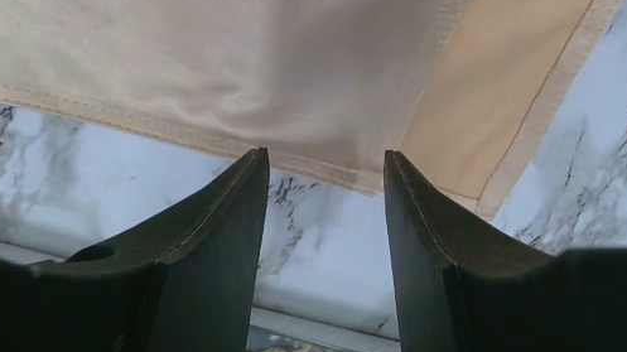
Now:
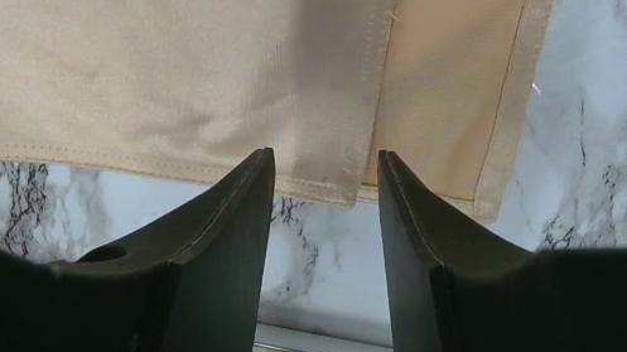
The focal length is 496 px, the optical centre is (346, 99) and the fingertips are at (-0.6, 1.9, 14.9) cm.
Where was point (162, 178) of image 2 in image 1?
[166, 142]
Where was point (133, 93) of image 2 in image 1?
[155, 48]
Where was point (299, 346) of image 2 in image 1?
[256, 322]
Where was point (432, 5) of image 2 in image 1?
[495, 17]
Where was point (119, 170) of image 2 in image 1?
[117, 128]
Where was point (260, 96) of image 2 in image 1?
[296, 74]
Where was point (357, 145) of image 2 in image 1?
[390, 137]
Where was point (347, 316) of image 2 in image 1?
[311, 296]
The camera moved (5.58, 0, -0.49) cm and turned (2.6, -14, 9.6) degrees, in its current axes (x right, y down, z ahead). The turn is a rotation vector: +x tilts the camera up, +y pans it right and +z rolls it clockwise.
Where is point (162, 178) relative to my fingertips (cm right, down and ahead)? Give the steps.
Match in image 1: (166, 142)
Lens distortion: small
Corrected for the turn = (166, 142) rotated by (-2.6, 14, -9.6) degrees = (304, 180)
Shift in x = 304 - 162 = 142 px
Pixels from centre = 304 - 346 = -42 px
Depth = (focal length * move right - pixels from centre * move ahead) / shift = (496 * 5.58 - (-42) * (-0.49)) / 142 = (2767.68 - 20.58) / 142 = 2747.1 / 142 = 19.3 cm
Right of the camera = (x - centre x) * depth / focal length = (162 - 346) * 19.3 / 496 = -7.2 cm
Down from the camera = (y - centre y) * depth / focal length = (178 - 99) * 19.3 / 496 = 3.1 cm
Offset = (right, down, depth) - fingertips = (-7.2, 3.1, 19.3) - (-0.6, 1.9, 14.9) = (-6.6, 1.2, 4.4) cm
Between the fingers? no
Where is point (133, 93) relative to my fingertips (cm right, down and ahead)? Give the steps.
Match in image 1: (155, 48)
Lens distortion: small
Corrected for the turn = (155, 48) rotated by (-2.6, 14, -9.6) degrees = (281, 94)
Shift in x = 281 - 133 = 148 px
Pixels from centre = 281 - 346 = -65 px
Depth = (focal length * move right - pixels from centre * move ahead) / shift = (496 * 5.58 - (-65) * (-0.49)) / 148 = (2767.68 - 31.85) / 148 = 2735.83 / 148 = 18.5 cm
Right of the camera = (x - centre x) * depth / focal length = (133 - 346) * 18.5 / 496 = -7.9 cm
Down from the camera = (y - centre y) * depth / focal length = (93 - 99) * 18.5 / 496 = -0.2 cm
Offset = (right, down, depth) - fingertips = (-7.9, -0.2, 18.5) - (-0.6, 1.9, 14.9) = (-7.3, -2.1, 3.6) cm
Between the fingers? no
